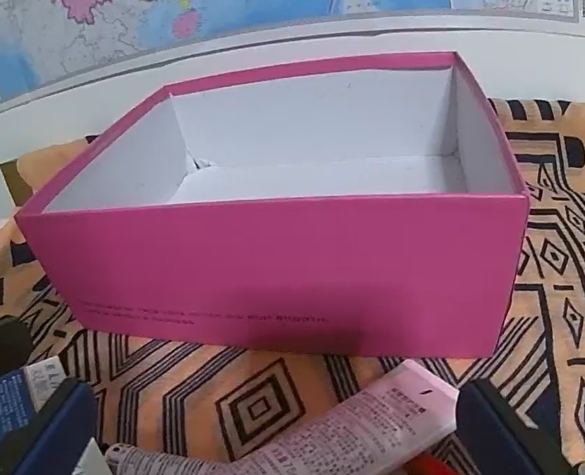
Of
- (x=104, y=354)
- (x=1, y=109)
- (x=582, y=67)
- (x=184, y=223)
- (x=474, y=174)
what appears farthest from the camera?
(x=1, y=109)

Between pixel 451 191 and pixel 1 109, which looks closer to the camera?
pixel 451 191

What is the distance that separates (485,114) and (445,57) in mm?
129

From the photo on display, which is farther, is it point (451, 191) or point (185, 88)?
point (185, 88)

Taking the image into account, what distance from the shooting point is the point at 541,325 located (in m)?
0.22

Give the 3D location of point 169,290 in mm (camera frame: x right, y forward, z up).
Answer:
(-70, 236, -30)

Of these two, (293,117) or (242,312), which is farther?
(293,117)

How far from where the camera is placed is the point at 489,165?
23.8 centimetres

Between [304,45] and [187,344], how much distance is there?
1.013 ft

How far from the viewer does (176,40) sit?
1.413 feet

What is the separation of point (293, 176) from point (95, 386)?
0.871ft

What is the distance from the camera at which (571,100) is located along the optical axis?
0.35m

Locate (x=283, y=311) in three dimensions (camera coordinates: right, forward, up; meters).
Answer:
(-0.005, 0.226, -0.039)

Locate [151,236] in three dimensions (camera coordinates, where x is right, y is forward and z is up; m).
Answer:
(-0.072, 0.212, 0.001)

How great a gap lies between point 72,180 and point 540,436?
1.053 feet

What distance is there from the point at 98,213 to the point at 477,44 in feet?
1.19

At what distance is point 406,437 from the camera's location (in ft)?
0.52

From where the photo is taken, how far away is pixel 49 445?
72mm

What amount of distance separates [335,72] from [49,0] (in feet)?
1.27

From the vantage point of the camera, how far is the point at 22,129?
0.55 metres

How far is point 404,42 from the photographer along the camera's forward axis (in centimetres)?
37.8

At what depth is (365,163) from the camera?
1.349 ft

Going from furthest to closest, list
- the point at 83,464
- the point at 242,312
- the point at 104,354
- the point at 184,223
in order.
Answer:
1. the point at 104,354
2. the point at 242,312
3. the point at 184,223
4. the point at 83,464
